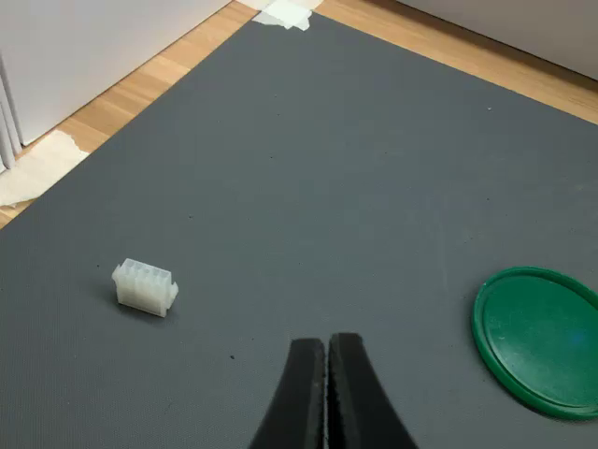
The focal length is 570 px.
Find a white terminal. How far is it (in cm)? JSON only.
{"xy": [145, 288], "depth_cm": 26.5}
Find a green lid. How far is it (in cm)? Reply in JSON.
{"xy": [539, 339], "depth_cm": 30.0}
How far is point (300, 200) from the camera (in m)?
0.341
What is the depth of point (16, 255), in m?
0.289
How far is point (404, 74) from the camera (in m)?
0.444
